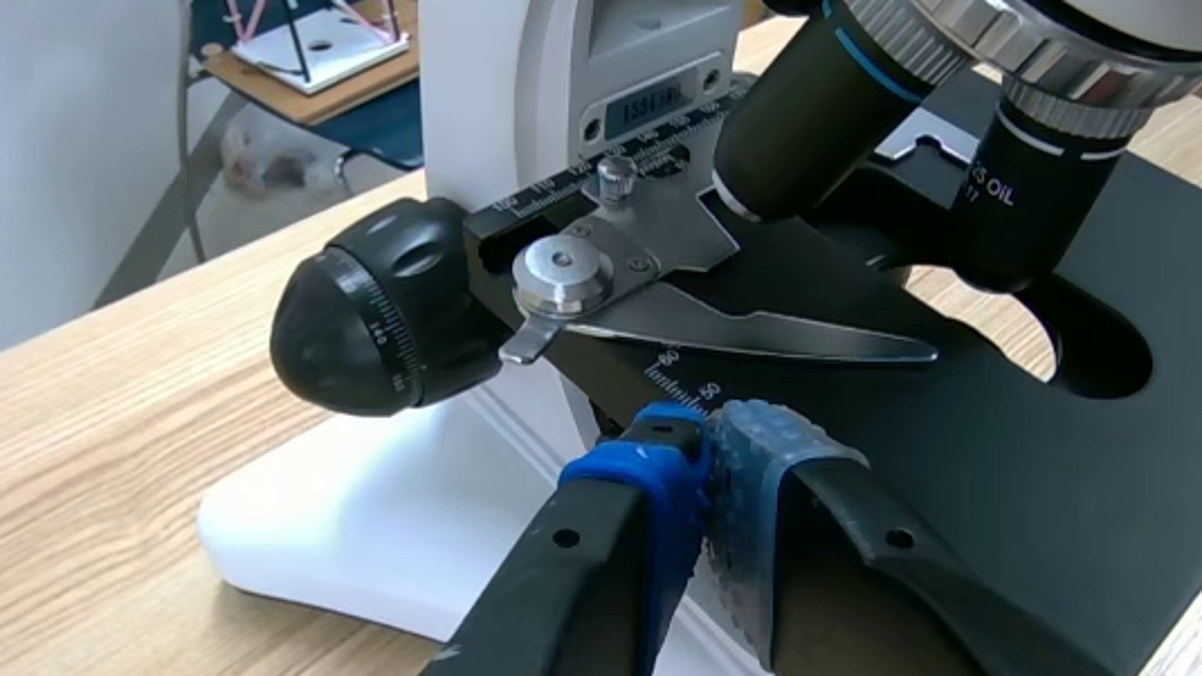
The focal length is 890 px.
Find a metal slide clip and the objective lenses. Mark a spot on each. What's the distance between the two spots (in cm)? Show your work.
Metal slide clip: pixel (738, 326), depth ≈ 15.6 cm
Objective lenses: pixel (850, 99), depth ≈ 13.3 cm
Gap in the image plane ≈ 3.4 cm
Depth gap = 15.6 − 13.3 = 2.3 cm
Distance = √(gap in the image plane² + depth gap²) = √(3.4² + 2.3²) = 4.1 cm
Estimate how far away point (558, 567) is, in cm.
8.9
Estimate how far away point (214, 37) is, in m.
1.056
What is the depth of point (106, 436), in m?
0.358
